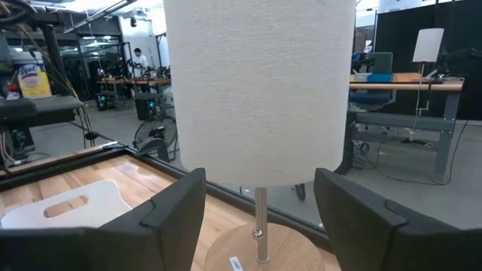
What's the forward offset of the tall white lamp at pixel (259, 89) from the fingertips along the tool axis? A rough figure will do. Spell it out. Eighty-three millimetres
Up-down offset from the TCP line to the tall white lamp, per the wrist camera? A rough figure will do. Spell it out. Twenty-five millimetres up
